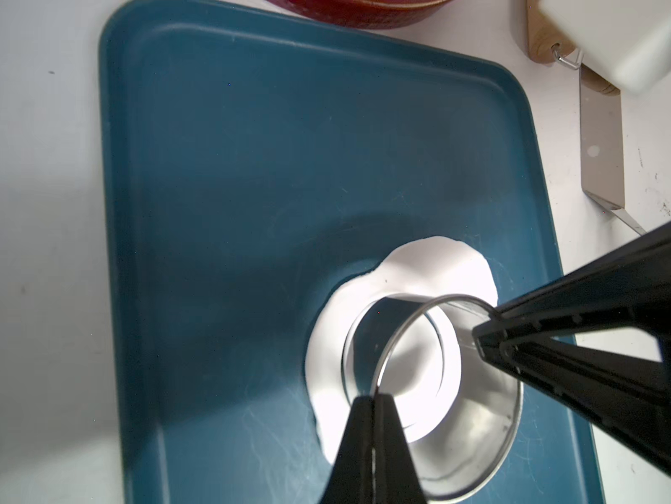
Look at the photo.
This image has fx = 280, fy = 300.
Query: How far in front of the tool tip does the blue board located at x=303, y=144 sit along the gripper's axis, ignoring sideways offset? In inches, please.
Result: 4.0 inches
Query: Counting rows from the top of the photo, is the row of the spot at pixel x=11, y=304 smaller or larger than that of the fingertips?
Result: smaller
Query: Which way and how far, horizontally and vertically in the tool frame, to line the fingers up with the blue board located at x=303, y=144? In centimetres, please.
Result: left by 4.1 centimetres and up by 6.4 centimetres
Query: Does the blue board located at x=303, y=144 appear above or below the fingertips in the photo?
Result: above
